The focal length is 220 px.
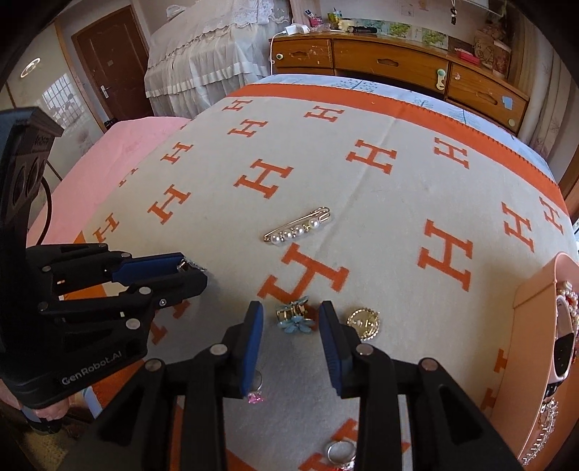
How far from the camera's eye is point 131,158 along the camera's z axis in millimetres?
616

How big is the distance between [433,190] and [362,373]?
17.0 cm

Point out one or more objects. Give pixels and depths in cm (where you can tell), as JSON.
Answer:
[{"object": "pink stone", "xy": [255, 396], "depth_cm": 10.7}, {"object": "pink watch", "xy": [565, 341]}, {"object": "pink box", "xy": [532, 326]}, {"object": "round gold brooch", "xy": [364, 323], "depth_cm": 11.9}, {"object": "pearl safety pin", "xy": [299, 230], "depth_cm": 15.9}]

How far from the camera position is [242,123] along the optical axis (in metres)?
0.28

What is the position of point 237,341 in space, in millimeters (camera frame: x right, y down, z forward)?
(-22, 39, 86)

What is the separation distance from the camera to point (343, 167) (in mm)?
193

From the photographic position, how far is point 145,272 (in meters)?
0.13

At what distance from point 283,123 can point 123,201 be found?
0.25 metres

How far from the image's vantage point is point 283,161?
0.21 m

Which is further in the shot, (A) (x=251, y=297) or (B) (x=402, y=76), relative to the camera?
(B) (x=402, y=76)

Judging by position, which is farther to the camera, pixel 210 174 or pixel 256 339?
pixel 210 174

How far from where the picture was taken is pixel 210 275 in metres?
0.16

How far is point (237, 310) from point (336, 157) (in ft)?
0.55

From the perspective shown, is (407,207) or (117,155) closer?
(407,207)

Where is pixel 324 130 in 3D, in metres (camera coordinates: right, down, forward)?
(0.040, -0.141, 0.233)

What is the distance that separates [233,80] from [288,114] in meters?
1.07

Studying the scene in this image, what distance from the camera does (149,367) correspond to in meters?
0.06

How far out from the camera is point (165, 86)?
3.979 ft
